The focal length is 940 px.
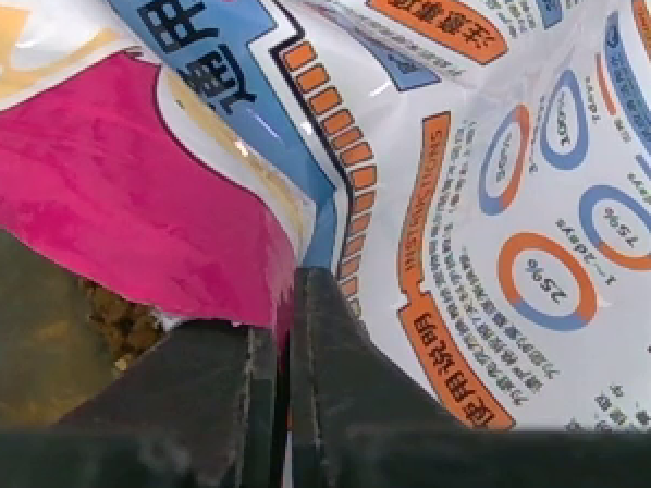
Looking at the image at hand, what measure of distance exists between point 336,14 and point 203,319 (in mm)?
68

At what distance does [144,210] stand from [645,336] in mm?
100

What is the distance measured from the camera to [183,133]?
134 mm

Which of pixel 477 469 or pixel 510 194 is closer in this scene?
pixel 477 469

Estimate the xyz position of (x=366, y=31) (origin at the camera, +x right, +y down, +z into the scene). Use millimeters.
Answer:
(7, -36, 158)

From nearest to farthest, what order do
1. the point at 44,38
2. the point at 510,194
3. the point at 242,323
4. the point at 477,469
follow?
1. the point at 477,469
2. the point at 242,323
3. the point at 44,38
4. the point at 510,194

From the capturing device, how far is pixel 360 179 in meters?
0.149

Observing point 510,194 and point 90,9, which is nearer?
point 90,9

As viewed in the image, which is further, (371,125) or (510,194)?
(510,194)

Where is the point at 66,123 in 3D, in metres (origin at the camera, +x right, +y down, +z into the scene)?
(-0.037, -0.017, 0.132)

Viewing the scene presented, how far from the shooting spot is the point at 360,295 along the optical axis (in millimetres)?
147

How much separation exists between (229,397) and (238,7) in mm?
75

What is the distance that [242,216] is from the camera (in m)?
0.129

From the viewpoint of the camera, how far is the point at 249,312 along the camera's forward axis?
4.59 inches

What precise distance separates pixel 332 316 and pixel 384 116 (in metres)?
0.047

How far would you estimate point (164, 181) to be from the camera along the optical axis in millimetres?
128

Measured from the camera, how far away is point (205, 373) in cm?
9.7

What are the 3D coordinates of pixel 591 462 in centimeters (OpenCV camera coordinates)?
(1.0, 0.8, 3.5)

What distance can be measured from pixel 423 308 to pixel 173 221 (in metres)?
0.049

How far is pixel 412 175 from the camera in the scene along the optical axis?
6.17 inches

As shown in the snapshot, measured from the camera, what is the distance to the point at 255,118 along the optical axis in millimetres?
142

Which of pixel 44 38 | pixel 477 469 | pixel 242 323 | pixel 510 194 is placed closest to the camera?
pixel 477 469

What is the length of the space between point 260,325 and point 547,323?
71 mm
